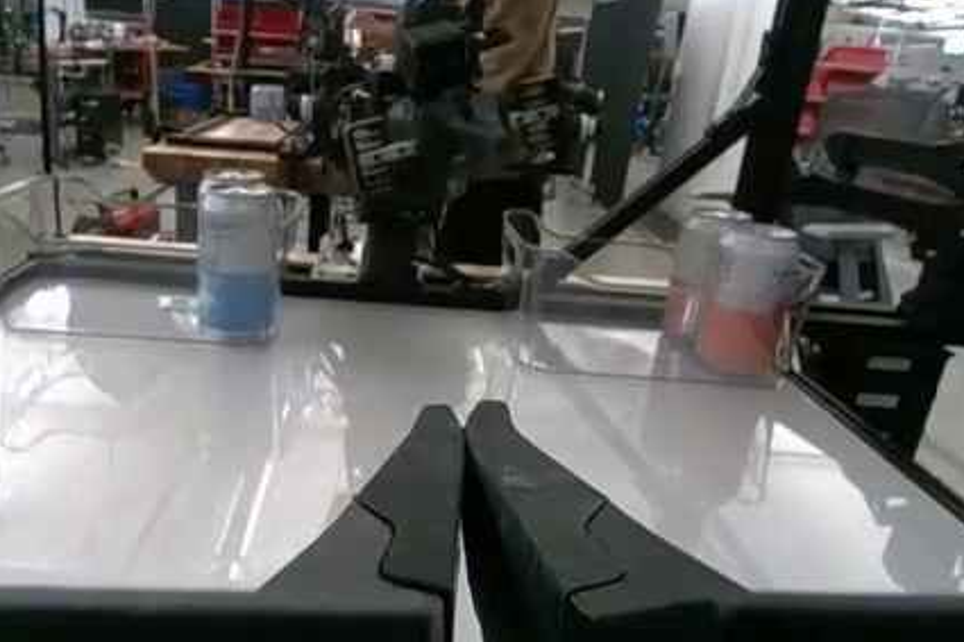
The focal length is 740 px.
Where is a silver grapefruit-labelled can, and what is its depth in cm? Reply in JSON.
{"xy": [758, 280], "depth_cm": 61.0}
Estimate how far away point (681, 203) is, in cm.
74.2
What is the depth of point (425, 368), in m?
0.62
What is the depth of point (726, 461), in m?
0.51
